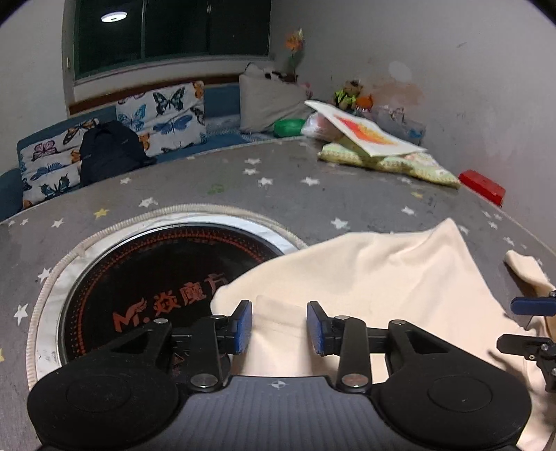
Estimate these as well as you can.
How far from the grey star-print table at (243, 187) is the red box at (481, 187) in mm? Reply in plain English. About 1233 millimetres, straight-line.
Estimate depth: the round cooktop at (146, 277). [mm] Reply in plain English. The depth is 221 millimetres.
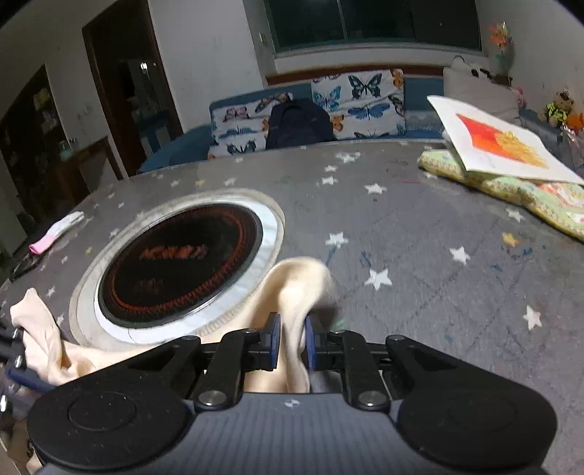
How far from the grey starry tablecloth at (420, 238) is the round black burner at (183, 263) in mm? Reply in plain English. About 259 millimetres, straight-line.
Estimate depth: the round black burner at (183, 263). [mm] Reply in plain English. The depth is 297 millimetres.
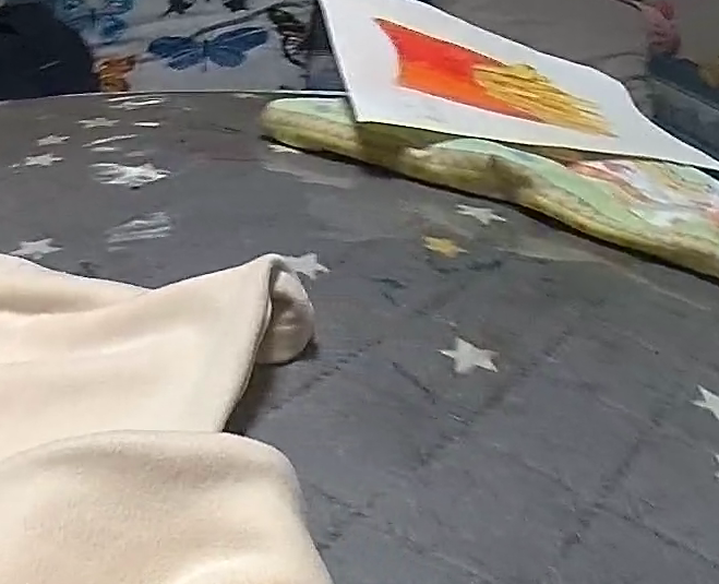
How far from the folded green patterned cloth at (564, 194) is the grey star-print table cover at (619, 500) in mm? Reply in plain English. About 237 millimetres, straight-line.
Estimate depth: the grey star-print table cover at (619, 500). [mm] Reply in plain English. The depth is 231 millimetres.
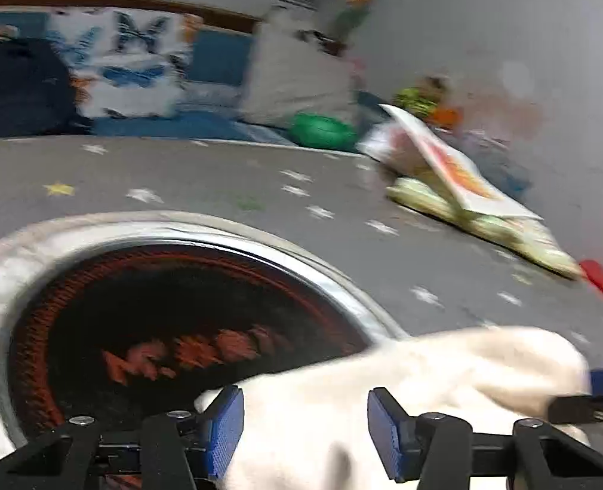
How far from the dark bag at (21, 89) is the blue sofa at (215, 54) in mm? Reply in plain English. About 895 millimetres, straight-line.
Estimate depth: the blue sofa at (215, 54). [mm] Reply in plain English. The depth is 1775 millimetres.
